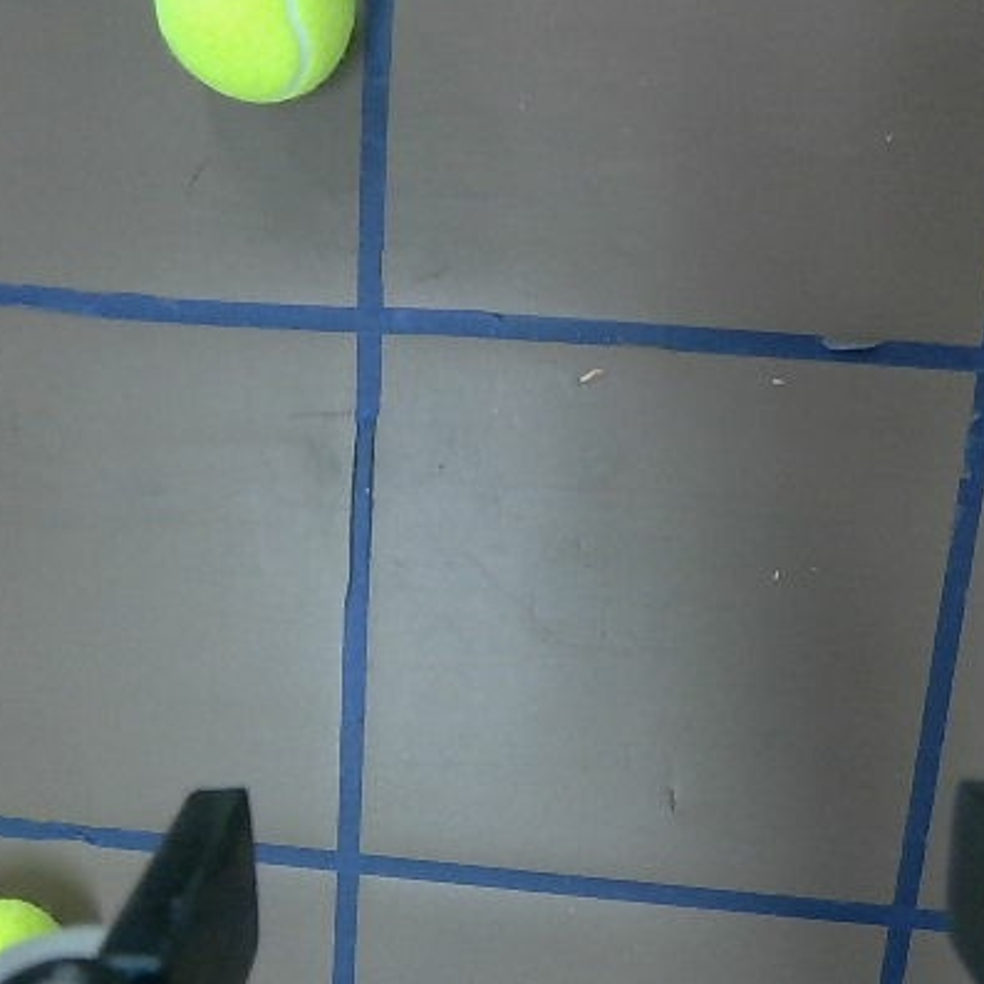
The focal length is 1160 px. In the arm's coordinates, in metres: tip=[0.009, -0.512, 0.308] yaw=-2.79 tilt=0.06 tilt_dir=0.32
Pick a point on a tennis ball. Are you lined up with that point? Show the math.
Tennis ball: at (254, 6)
Going straight down, the gripper lands at: (614, 465)
Offset right in the picture ~ -0.114 m
Offset up in the picture ~ 0.159 m
Picture right, in the arm's axes = (cos(yaw), sin(yaw)) = (cos(-2.79), sin(-2.79)) = (-0.939, -0.344)
Picture up, in the arm's axes = (-sin(yaw), cos(yaw)) = (0.344, -0.939)
Move = offset right * picture right + offset up * picture up = -0.114 * (-0.939, -0.344) + 0.159 * (0.344, -0.939) = (0.162, -0.110) m
Target = tip + move = (0.009, -0.512) + (0.162, -0.110) = (0.171, -0.622) m
Length of the move = sqrt(0.162**2 + (-0.110)**2) = 0.196 m
Lined up (within 0.02 m)? 0.196 >= 0.02, so no
